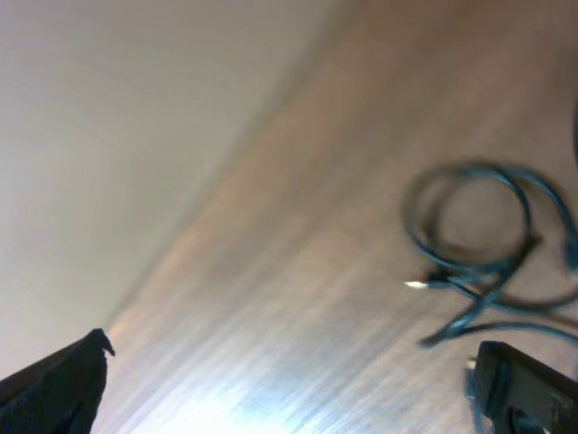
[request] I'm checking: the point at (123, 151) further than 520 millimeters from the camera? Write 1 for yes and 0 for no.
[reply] 0
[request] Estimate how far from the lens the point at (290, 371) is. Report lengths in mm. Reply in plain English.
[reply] About 364 millimeters from the camera.
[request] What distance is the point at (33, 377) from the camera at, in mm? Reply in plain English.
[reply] Approximately 71 millimeters.
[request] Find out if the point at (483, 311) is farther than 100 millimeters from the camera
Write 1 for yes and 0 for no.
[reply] 1
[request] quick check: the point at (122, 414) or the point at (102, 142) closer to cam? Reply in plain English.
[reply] That would be the point at (102, 142).
